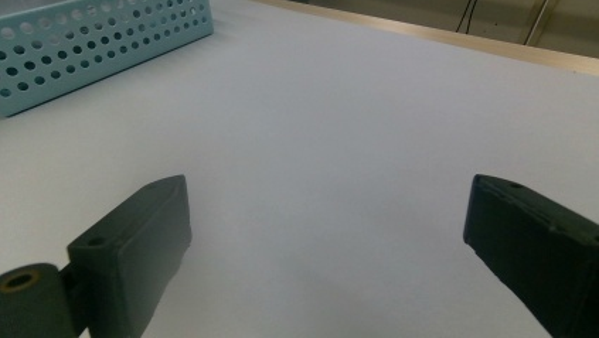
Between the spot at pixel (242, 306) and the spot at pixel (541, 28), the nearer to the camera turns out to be the spot at pixel (242, 306).
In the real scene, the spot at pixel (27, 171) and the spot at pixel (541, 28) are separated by 151.7 centimetres, point to point.
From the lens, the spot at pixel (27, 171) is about 24.1 centimetres away.
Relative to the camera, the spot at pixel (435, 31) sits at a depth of 45.3 centimetres.
